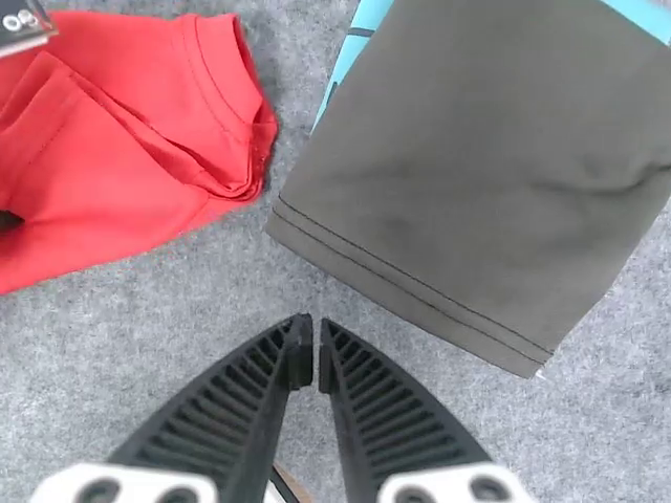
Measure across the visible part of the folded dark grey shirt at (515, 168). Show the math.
Physical size: about 15.6 cm
Edges: (351, 68), (637, 242)
Size in the image = sqrt((637 - 351)^2 + (242 - 68)^2) = 335 px
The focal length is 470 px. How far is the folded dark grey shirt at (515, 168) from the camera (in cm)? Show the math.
Distance = focal length * physical size / size in the image = 470 * 15.6 / 335 = 21.9 cm
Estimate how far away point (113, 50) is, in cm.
22.4
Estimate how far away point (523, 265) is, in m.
0.221
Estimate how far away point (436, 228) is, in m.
0.220
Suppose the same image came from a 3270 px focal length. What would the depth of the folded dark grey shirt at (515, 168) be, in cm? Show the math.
Distance = focal length * physical size / size in the image = 3270 * 15.6 / 335 = 152.3 cm
